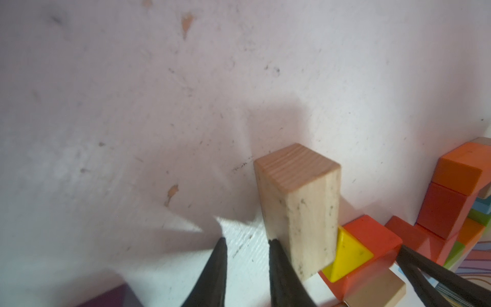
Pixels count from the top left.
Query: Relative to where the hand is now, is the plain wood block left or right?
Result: right
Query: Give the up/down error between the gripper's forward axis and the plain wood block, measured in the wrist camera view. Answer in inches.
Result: up 1.4
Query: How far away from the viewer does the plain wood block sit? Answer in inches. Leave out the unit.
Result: 2.8
